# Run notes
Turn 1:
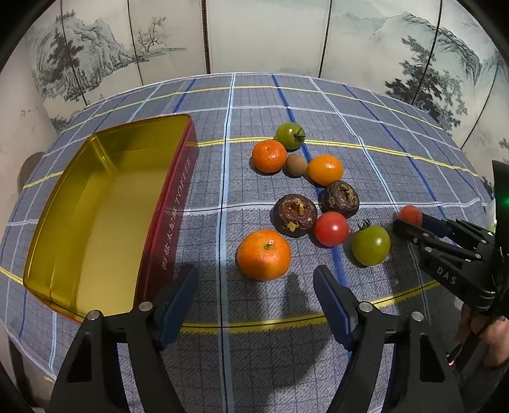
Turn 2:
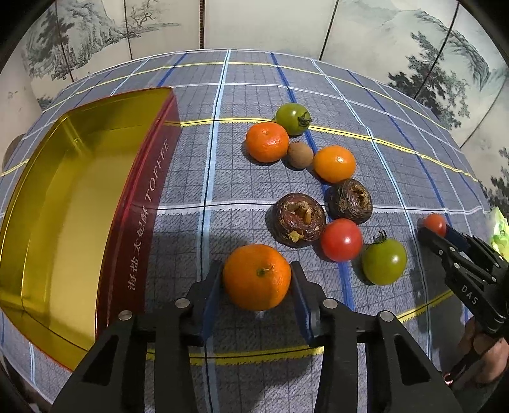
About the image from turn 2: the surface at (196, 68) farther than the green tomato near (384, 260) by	163 mm.
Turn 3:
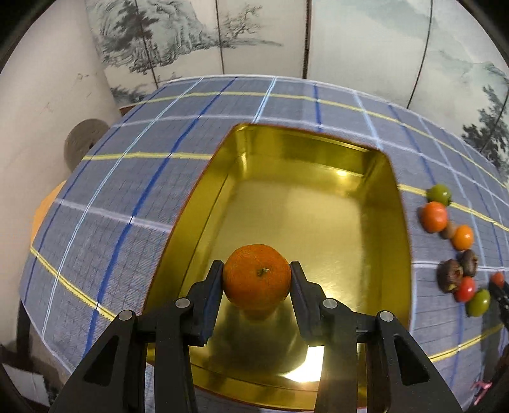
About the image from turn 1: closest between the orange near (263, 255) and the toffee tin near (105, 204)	The orange.
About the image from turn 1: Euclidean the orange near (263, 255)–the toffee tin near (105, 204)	204 mm.
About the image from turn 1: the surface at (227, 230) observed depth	176 mm.
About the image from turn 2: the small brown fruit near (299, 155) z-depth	159 mm.
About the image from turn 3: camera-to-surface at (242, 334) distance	134 mm.
